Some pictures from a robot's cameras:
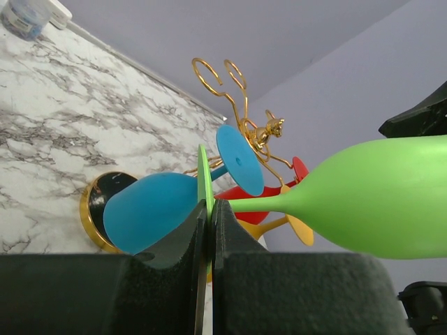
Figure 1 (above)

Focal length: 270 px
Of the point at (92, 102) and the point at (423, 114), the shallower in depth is the point at (423, 114).
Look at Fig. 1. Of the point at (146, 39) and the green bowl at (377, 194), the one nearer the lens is the green bowl at (377, 194).
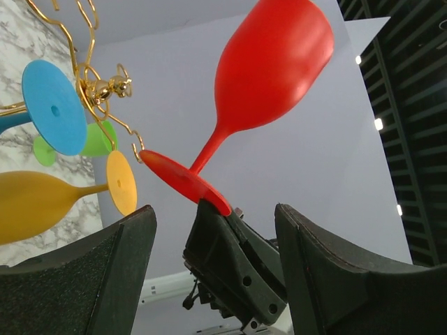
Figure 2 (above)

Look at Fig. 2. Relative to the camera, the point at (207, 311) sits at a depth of 33 inches.
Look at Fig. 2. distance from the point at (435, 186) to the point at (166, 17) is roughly 88 inches
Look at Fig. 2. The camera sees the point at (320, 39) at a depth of 8 inches.
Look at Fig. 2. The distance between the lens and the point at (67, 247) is 3 inches.
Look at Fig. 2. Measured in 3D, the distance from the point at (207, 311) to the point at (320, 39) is 33 inches.
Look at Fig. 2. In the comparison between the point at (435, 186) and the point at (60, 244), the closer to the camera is the point at (60, 244).
